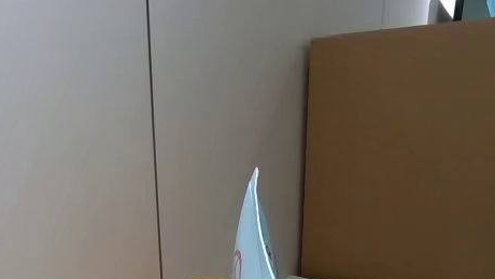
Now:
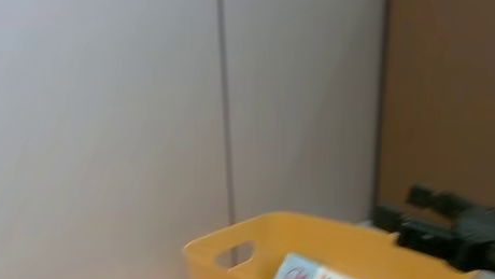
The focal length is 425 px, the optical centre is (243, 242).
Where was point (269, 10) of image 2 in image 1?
[197, 88]
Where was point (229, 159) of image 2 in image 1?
[159, 229]
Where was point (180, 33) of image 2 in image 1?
[110, 112]
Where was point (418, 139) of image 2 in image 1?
[335, 203]
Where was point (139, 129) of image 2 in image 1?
[66, 206]
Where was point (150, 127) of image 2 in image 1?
[78, 203]
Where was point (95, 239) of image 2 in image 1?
out of view
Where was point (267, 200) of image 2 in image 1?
[196, 266]
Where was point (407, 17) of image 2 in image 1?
[322, 94]
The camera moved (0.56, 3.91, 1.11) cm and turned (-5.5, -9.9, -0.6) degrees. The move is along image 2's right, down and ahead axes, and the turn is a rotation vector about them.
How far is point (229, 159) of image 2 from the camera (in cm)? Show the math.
Same point in image 1: (159, 229)
Lens distortion: small
Corrected for the turn = (159, 229) rotated by (5.5, 9.9, 0.6) degrees = (234, 188)
Disparity in y = 188 - 159 = 29 px
Pixels from centre = 188 - 242 = -54 px
Depth = (focal length * move down - pixels from centre * move ahead) / disparity = (425 * 3.91 - (-54) * 1.11) / 29 = (1661.75 - (-59.94)) / 29 = 1721.69 / 29 = 59.4 cm
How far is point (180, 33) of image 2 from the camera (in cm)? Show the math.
Same point in image 1: (110, 112)
Lens distortion: small
Corrected for the turn = (110, 112) rotated by (5.5, 9.9, 0.6) degrees = (186, 71)
Disparity in y = 71 - 33 = 38 px
Pixels from centre = 71 - 242 = -171 px
Depth = (focal length * move down - pixels from centre * move ahead) / disparity = (425 * 3.91 - (-171) * 1.11) / 38 = (1661.75 - (-189.81)) / 38 = 1851.56 / 38 = 48.7 cm
